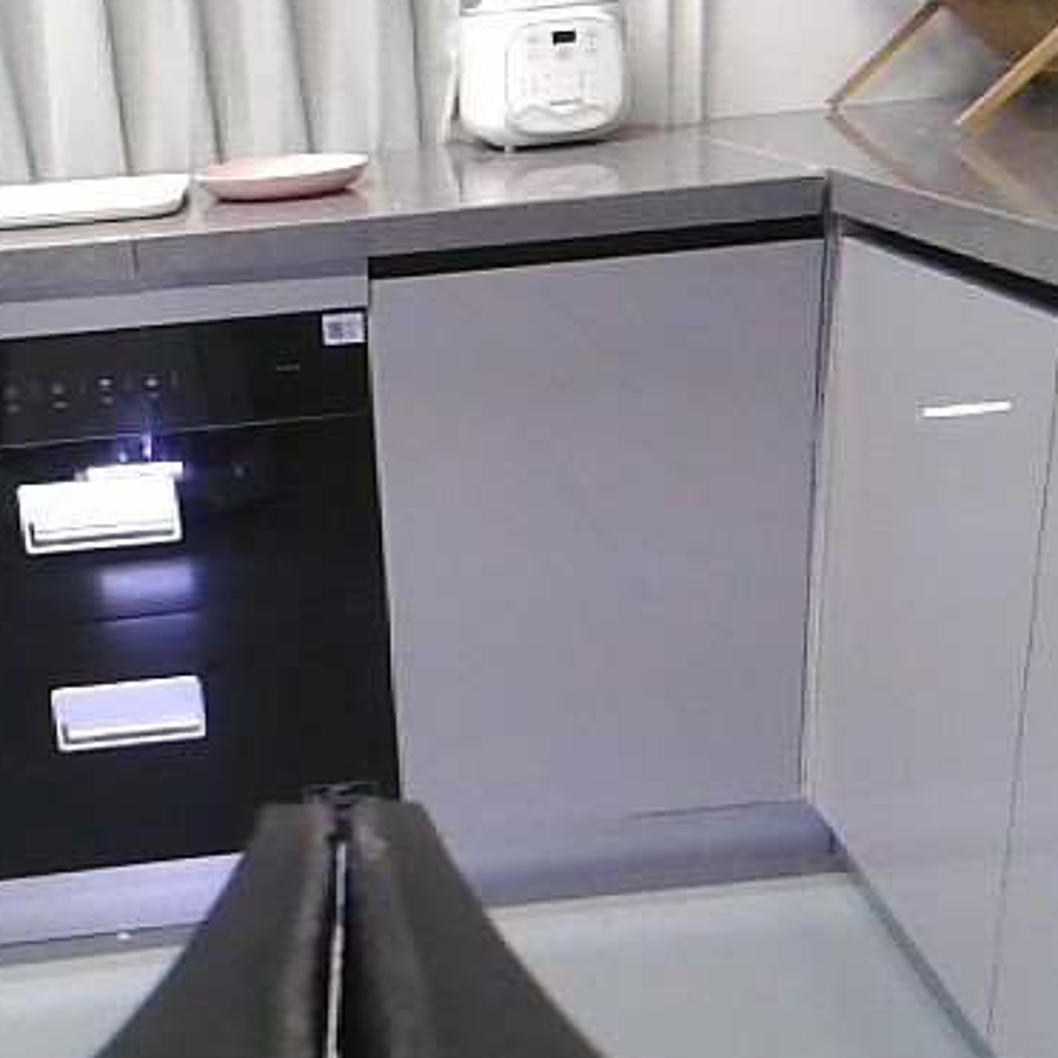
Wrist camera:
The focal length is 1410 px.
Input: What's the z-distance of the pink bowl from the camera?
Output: Around 152.5 centimeters
